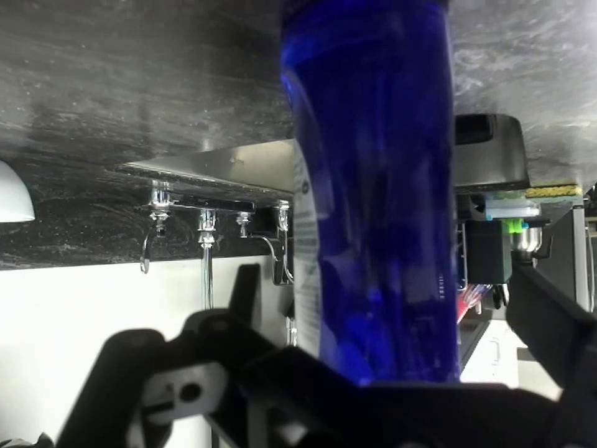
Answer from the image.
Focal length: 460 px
If you measured from the camera, would pixel 462,147 or pixel 95,391 be closer? Reply in plain English.
Answer:
Looks like pixel 95,391.
Pixel 540,197 is how far from the camera? Reply in plain English.
Answer:
Approximately 70.5 cm.
Please compute the straight-line distance between pixel 462,147 and pixel 373,39. Reply in plain English.
Answer:
They're about 72.6 cm apart.
Taking pixel 5,273 as the reference, how far behind it is pixel 169,250 in depth? Reply in plain English.
Answer:
About 21.8 cm.
Depth of pixel 373,39 from the viewer? Reply in plain English.
Answer:
Its depth is about 13.4 cm.
Please verify whether the lens is less than 18 cm from pixel 255,382. Answer yes or no.
Answer:
yes
What's the spatial distance between pixel 169,250 and pixel 95,391? Reply in plain English.
Answer:
My estimate is 67.5 cm.
